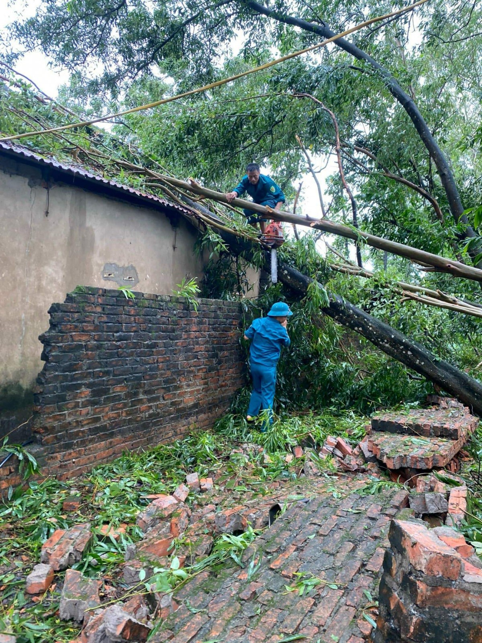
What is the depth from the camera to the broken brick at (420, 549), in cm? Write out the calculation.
Edges: (391, 521), (457, 578)
Physical size parallel to the image plane ≈ 32.0 cm
Apparent size = √((457 - 391)² + (578 - 521)²) = 87 px
Focal length ≈ 410 px
Distance from the camera = focal length × physical size / apparent size = 410 × 32.0 / 87 = 150.8 cm
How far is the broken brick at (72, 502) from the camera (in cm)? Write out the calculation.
Edges: (62, 503), (80, 503)
Physical size parallel to the image plane ≈ 14.4 cm
Apparent size = 80 - 62 = 18 px
Distance from the camera = focal length × physical size / apparent size = 410 × 14.4 / 18 = 328.0 cm
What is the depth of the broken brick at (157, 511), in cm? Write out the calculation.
Edges: (138, 526), (174, 497)
Physical size parallel to the image plane ≈ 33.8 cm
Apparent size = √((174 - 138)² + (526 - 497)²) = 46 px
Distance from the camera = focal length × physical size / apparent size = 410 × 33.8 / 46 = 301.3 cm
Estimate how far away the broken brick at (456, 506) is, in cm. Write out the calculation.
Edges: (460, 486), (454, 526)
Physical size parallel to the image plane ≈ 29.0 cm
Apparent size = √((460 - 454)² + (526 - 486)²) = 40 px
Distance from the camera = focal length × physical size / apparent size = 410 × 29.0 / 40 = 297.2 cm
